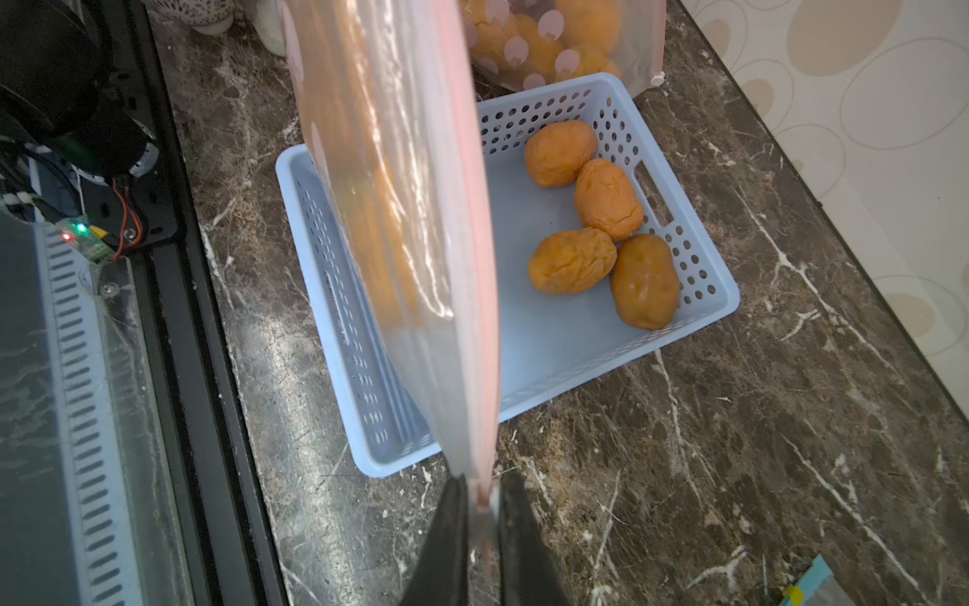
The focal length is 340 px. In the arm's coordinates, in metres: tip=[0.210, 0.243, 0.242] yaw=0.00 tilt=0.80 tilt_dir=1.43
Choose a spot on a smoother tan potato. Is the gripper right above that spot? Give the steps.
Smoother tan potato: pixel (644, 281)
Spot straight below the gripper: (485, 494)
Gap right in the image ≈ 0.177 m
Gap up in the image ≈ 0.139 m
Image right, in the arm's axes = (cos(yaw), sin(yaw)) = (cos(0.00), sin(0.00)) = (1.000, 0.000)
Image up, in the arm's axes = (-sin(yaw), cos(yaw)) = (0.000, 1.000)
Move = gap right · image right + gap up · image up = 0.177 · (1.000, 0.000) + 0.139 · (0.000, 1.000) = (0.177, 0.139) m
Target = tip + move = (0.210, 0.243) + (0.177, 0.139) = (0.387, 0.382) m
Length of the move = √(0.177² + 0.139²) = 0.225 m
Lined up (within 0.02 m)? 0.225 ≥ 0.02, so no
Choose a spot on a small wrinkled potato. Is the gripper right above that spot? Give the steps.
Small wrinkled potato: pixel (573, 259)
Spot straight below the gripper: (485, 494)
Gap right in the image ≈ 0.108 m
Gap up in the image ≈ 0.155 m
Image right, in the arm's axes = (cos(yaw), sin(yaw)) = (cos(0.00), sin(0.00)) = (1.000, 0.000)
Image up, in the arm's axes = (-sin(yaw), cos(yaw)) = (0.000, 1.000)
Move = gap right · image right + gap up · image up = 0.108 · (1.000, 0.000) + 0.155 · (0.000, 1.000) = (0.108, 0.155) m
Target = tip + move = (0.210, 0.243) + (0.108, 0.155) = (0.318, 0.398) m
Length of the move = √(0.108² + 0.155²) = 0.189 m
Lined up (within 0.02 m)? 0.189 ≥ 0.02, so no
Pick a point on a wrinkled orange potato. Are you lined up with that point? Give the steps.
Wrinkled orange potato: pixel (607, 205)
Spot straight below the gripper: (485, 494)
Gap right in the image ≈ 0.147 m
Gap up in the image ≈ 0.212 m
Image right, in the arm's axes = (cos(yaw), sin(yaw)) = (cos(0.00), sin(0.00)) = (1.000, 0.000)
Image up, in the arm's axes = (-sin(yaw), cos(yaw)) = (0.000, 1.000)
Move = gap right · image right + gap up · image up = 0.147 · (1.000, 0.000) + 0.212 · (0.000, 1.000) = (0.147, 0.212) m
Target = tip + move = (0.210, 0.243) + (0.147, 0.212) = (0.357, 0.455) m
Length of the move = √(0.147² + 0.212²) = 0.258 m
Lined up (within 0.02 m)? 0.258 ≥ 0.02, so no
